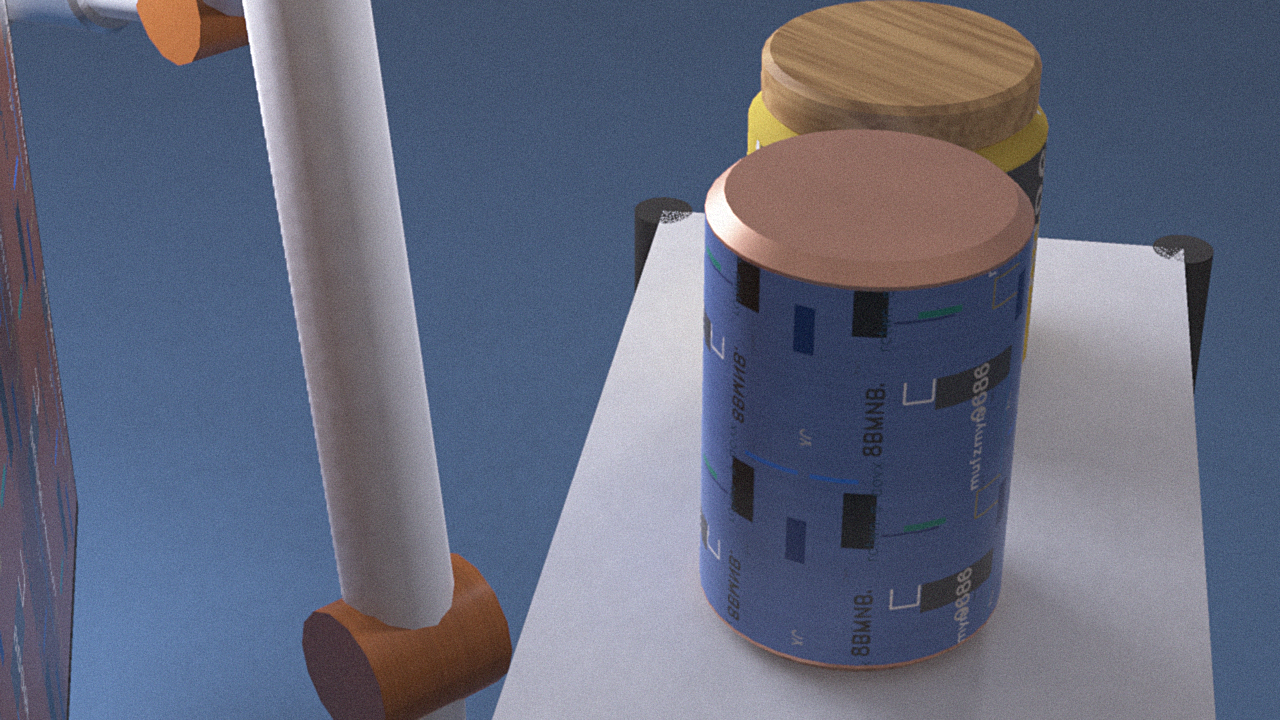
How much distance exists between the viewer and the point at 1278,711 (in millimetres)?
1243

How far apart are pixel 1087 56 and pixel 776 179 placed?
4.845 ft

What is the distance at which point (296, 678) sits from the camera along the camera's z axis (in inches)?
49.87

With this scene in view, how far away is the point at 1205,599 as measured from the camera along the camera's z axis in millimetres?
593

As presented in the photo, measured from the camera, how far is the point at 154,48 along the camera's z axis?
6.506 ft

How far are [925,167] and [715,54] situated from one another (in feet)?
4.71

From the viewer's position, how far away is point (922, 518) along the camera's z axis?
54.3cm

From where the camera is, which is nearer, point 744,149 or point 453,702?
point 453,702

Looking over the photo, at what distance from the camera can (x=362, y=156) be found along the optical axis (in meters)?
0.92

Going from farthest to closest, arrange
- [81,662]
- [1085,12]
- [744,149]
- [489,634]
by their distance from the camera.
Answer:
[1085,12] → [744,149] → [81,662] → [489,634]

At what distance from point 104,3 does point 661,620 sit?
65.4cm

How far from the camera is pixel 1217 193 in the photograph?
5.757ft

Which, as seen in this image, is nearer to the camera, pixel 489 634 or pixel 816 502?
pixel 816 502

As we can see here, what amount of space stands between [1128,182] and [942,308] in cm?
129.4

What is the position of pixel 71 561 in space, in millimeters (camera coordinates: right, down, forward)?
(-261, 92, 1102)

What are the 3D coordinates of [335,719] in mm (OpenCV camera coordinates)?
(-130, 154, 1027)

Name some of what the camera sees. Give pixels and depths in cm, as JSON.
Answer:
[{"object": "can", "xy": [860, 394], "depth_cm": 52.5}]

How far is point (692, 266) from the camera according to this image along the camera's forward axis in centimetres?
74.1
